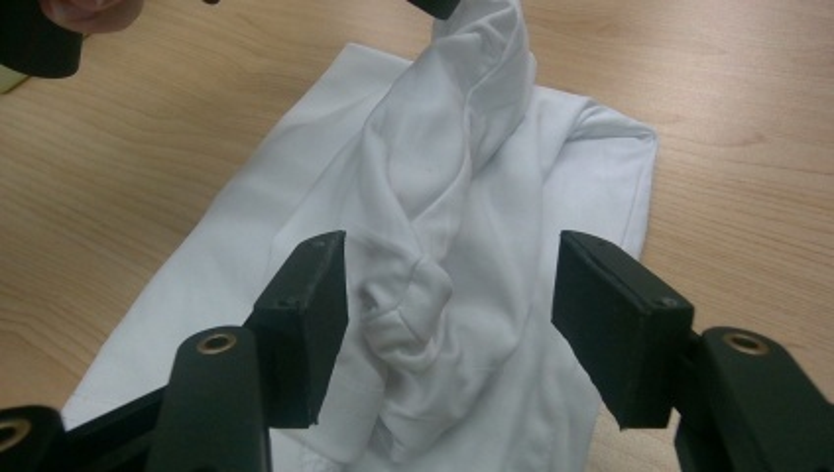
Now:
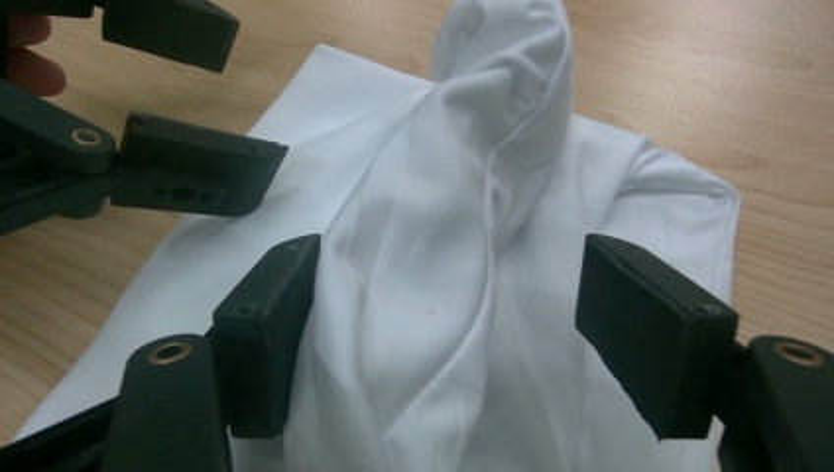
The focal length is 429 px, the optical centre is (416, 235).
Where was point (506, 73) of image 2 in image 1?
[477, 36]
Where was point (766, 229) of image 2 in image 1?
[681, 162]
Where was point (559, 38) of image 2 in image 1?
[512, 13]
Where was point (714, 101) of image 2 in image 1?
[650, 77]
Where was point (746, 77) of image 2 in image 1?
[675, 61]
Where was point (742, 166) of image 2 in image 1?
[667, 121]
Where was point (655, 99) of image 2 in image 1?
[605, 77]
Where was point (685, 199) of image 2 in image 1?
[621, 142]
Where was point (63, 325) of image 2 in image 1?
[162, 235]
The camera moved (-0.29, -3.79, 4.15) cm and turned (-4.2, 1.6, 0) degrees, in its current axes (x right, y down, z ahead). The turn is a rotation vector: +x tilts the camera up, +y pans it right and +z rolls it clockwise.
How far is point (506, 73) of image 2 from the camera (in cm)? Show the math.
Match in image 1: (477, 36)
Lens distortion: small
With the camera's turn undone = (477, 36) rotated by (4.2, -1.6, 0) degrees = (467, -3)
Parallax in y = -3 - 73 = -76 px
Pixels from centre = -3 - 235 = -238 px
Depth = (focal length * move down - pixels from centre * move ahead) / parallax = (429 * (-3.79) - (-238) * 4.15) / (-76) = (-1625.91 - (-987.7)) / (-76) = -638.21 / (-76) = 8.4 cm
